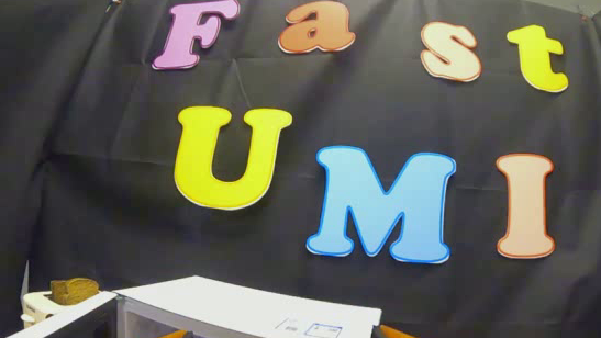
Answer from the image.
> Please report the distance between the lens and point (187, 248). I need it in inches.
36.1
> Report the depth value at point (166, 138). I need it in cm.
100.9
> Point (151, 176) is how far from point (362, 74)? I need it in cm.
70.2
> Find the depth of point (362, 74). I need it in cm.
96.3
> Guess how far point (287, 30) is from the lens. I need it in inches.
42.2
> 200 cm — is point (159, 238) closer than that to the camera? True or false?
True.
